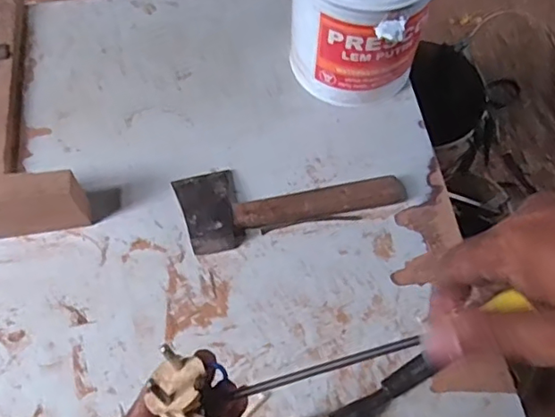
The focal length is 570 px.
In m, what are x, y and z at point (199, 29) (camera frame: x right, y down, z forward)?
(-0.115, -0.266, 0.835)

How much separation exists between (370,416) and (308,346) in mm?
96

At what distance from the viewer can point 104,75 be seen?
79.2 cm

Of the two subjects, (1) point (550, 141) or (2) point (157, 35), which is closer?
(2) point (157, 35)

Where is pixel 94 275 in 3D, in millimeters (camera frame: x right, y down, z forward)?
(-212, 77, 674)

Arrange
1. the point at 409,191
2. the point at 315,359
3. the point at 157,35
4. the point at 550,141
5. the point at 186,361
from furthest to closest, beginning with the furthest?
the point at 550,141 > the point at 157,35 > the point at 409,191 > the point at 315,359 > the point at 186,361

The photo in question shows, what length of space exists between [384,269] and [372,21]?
11.34 inches

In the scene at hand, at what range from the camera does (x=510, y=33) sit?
169.8 cm

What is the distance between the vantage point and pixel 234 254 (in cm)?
68.7

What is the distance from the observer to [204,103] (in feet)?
2.549

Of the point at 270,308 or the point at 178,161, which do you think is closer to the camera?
the point at 270,308

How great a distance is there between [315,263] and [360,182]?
0.380ft

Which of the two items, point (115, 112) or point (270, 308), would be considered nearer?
point (270, 308)

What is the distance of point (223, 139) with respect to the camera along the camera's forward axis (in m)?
0.755

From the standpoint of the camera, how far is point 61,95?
30.59 inches

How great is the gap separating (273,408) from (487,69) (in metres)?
1.404

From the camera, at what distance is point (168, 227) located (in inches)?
27.53

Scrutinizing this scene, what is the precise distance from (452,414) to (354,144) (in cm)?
34.6

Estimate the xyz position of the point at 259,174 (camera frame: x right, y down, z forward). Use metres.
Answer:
(-0.022, -0.044, 0.735)

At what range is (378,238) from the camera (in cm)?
69.6

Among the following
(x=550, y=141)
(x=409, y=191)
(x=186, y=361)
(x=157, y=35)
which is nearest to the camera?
(x=186, y=361)

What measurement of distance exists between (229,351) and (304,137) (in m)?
0.292

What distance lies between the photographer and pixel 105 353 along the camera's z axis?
2.089 ft
